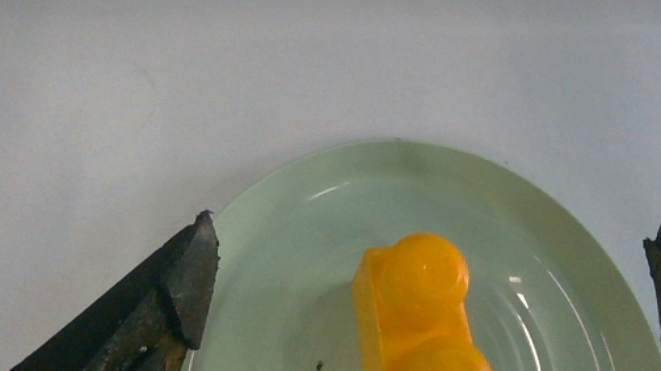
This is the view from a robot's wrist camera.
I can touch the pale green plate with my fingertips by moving 6 cm to the right, 11 cm down and 7 cm forward.
